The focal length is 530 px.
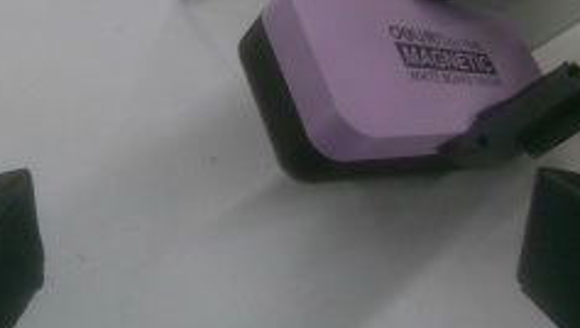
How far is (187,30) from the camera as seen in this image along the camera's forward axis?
0.26 metres

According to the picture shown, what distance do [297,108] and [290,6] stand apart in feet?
0.09

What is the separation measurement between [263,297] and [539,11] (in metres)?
0.19

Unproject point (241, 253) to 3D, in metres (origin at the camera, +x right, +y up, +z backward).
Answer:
(-0.016, -0.029, -0.172)

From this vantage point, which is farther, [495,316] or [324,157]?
[495,316]

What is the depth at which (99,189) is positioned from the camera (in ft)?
0.61

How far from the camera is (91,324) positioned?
0.15 m

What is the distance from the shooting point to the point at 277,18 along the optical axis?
13.5 cm

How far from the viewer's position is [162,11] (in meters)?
0.27

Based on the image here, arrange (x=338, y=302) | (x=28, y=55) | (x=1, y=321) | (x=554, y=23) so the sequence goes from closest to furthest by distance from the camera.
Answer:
(x=1, y=321) → (x=338, y=302) → (x=28, y=55) → (x=554, y=23)

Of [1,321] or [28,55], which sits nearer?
[1,321]

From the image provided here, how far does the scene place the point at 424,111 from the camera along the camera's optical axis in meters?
0.14

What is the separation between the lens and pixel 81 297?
156 millimetres

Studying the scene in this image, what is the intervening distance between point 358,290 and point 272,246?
0.099 feet

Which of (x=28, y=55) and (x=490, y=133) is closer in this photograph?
(x=490, y=133)

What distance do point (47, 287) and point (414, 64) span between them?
128mm

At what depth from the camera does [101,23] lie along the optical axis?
26.3 centimetres

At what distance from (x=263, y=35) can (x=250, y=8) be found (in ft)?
0.48

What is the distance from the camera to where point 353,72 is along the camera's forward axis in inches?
5.31

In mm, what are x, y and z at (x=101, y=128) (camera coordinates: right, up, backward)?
(-77, 14, -209)

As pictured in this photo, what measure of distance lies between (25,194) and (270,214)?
11.4 centimetres

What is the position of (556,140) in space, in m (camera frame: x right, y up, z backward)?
(0.070, 0.006, -0.150)

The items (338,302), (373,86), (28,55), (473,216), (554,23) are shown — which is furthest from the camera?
(554,23)
